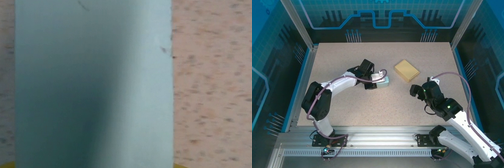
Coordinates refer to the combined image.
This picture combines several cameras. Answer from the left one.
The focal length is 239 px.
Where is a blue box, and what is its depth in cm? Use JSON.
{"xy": [92, 71], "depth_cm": 5.8}
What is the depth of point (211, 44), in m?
0.152
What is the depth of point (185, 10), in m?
0.157
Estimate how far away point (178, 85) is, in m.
0.158
